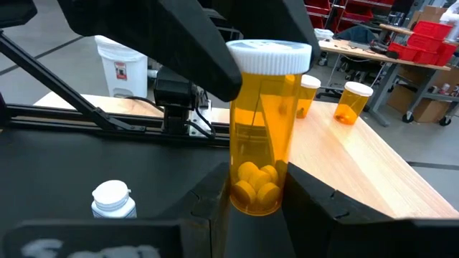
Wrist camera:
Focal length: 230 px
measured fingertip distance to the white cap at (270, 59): 59 millimeters
